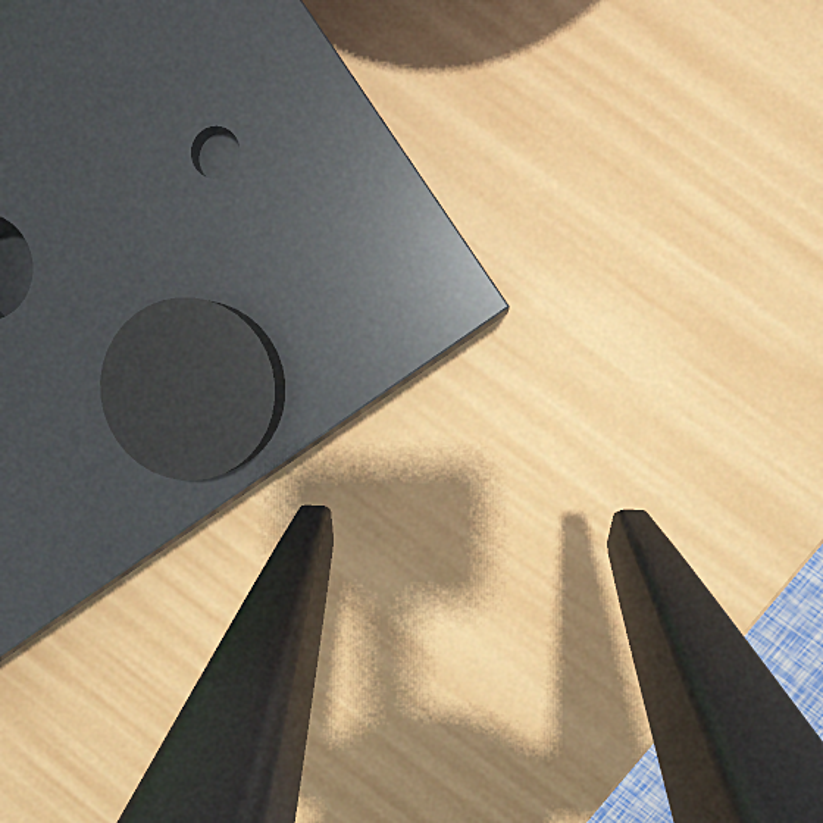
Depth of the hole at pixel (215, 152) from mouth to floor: 5 mm
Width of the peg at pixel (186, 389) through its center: 46 mm
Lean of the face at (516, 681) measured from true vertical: 90 deg
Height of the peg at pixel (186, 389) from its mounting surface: 9 mm
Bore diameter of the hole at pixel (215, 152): 13 mm
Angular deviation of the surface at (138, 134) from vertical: 90 deg
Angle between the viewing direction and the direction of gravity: 8 deg
